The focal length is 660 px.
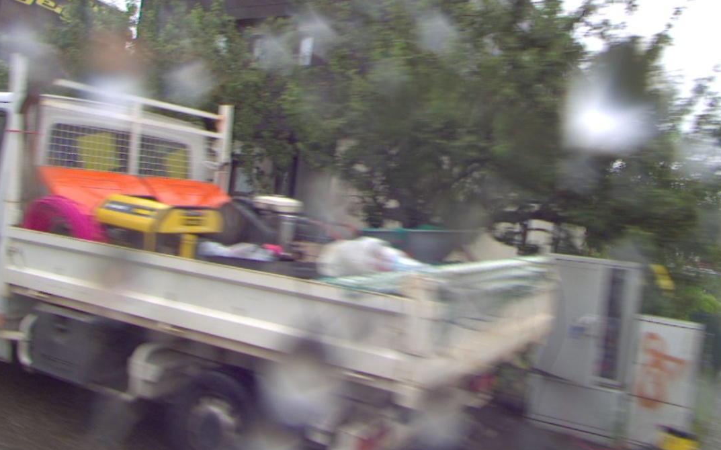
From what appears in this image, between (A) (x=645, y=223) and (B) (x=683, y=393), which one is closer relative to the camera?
(B) (x=683, y=393)

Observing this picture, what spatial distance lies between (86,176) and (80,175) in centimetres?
3

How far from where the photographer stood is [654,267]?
5.51 m

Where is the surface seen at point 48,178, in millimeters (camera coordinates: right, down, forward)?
(-2110, -298, 4603)

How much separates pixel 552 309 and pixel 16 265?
367 centimetres

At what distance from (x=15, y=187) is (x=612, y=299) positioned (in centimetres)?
466

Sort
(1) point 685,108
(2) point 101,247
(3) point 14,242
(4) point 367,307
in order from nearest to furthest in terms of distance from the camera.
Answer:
(4) point 367,307 < (2) point 101,247 < (3) point 14,242 < (1) point 685,108

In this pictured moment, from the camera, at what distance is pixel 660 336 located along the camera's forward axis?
17.3 feet

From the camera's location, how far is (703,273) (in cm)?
606

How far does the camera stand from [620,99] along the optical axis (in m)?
6.57

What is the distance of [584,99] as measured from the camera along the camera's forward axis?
270 inches

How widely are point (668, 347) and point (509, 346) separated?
88.2 inches

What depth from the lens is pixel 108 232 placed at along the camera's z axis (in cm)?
442

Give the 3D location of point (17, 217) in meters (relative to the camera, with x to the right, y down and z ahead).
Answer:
(-2.28, -0.04, 4.51)

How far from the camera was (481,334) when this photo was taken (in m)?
3.39

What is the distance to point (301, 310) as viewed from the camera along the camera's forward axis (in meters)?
3.30

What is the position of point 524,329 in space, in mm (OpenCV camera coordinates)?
(1005, 614, 4003)

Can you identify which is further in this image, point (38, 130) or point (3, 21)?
point (3, 21)

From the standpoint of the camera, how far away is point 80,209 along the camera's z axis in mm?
4412

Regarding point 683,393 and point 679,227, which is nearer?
point 683,393

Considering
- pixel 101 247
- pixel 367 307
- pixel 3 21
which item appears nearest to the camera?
pixel 367 307

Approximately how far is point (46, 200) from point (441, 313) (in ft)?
9.74

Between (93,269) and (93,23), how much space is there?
740 centimetres
